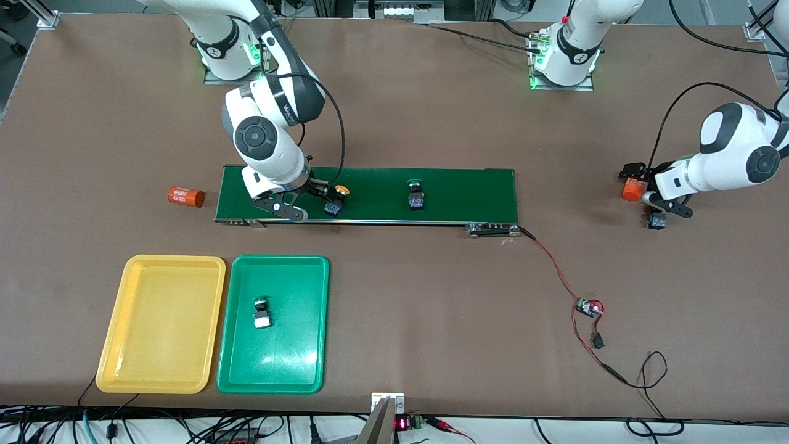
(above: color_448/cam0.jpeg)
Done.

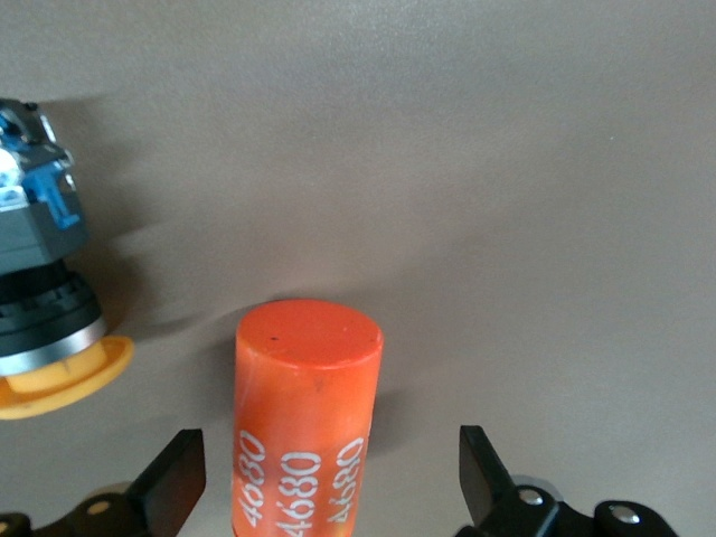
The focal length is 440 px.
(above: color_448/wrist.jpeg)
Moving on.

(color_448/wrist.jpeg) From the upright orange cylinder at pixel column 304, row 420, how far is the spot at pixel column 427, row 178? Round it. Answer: Roughly 9 centimetres
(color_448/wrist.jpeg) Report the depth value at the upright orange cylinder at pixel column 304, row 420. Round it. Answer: Roughly 12 centimetres
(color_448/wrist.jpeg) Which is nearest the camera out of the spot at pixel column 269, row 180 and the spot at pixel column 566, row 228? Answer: The spot at pixel column 269, row 180
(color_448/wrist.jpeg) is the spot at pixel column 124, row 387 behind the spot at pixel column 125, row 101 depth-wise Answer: Yep
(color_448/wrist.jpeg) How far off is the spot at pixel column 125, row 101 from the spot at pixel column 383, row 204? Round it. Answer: Roughly 8 centimetres
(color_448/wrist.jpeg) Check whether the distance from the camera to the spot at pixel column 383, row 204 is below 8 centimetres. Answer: Nope
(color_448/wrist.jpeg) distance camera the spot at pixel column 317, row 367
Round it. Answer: Roughly 12 centimetres
